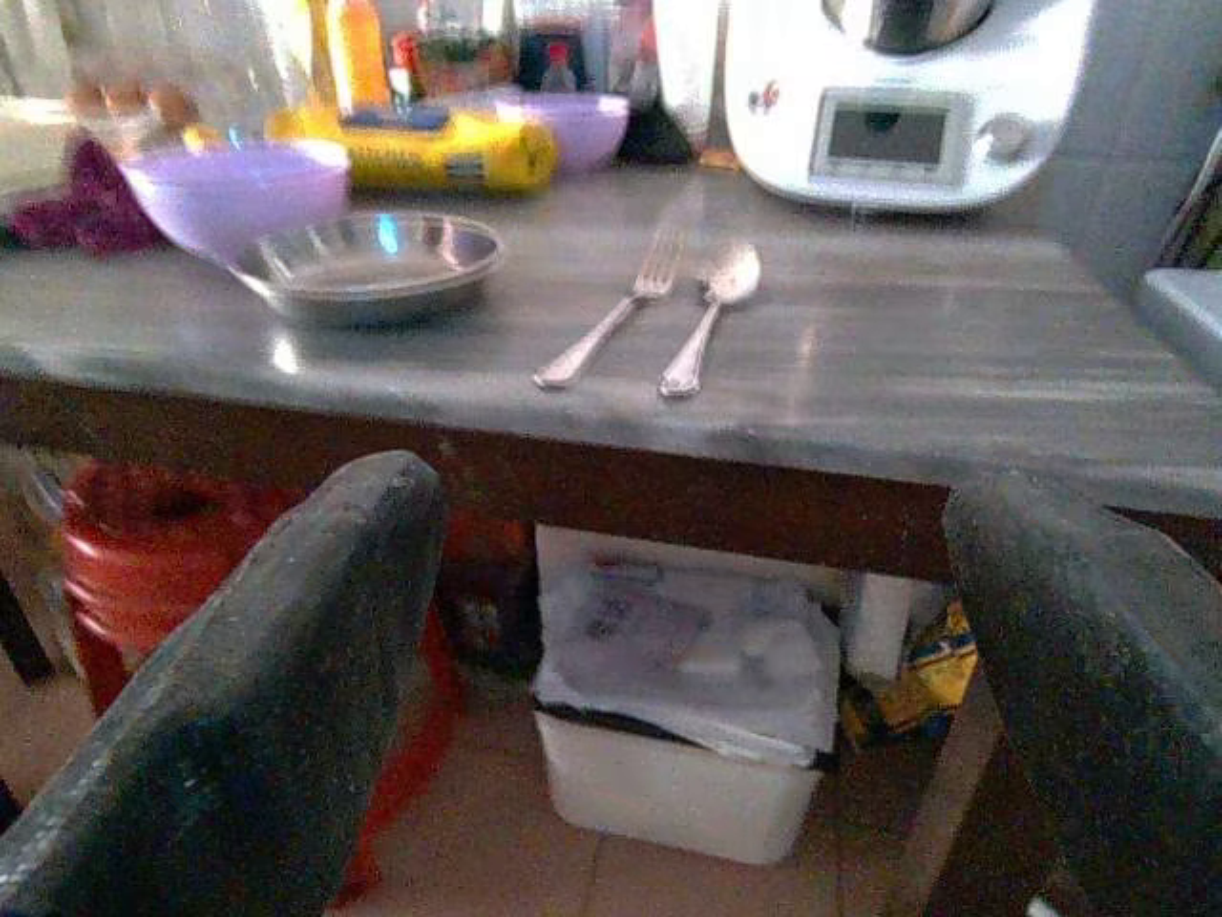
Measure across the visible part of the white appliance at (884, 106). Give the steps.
Real size ≈ 27.0 cm
Opposite edges: (726, 106), (1070, 106)
Apparent size = 1070 - 726 = 344 px
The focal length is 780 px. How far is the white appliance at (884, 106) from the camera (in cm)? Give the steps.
Depth = focal length * real size / apparent size = 780 * 27.0 / 344 = 61.2 cm
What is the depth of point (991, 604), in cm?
8.9
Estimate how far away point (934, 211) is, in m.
0.63
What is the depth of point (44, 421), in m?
0.45
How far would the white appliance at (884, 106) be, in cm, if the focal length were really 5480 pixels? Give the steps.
Depth = focal length * real size / apparent size = 5480 * 27.0 / 344 = 430.1 cm
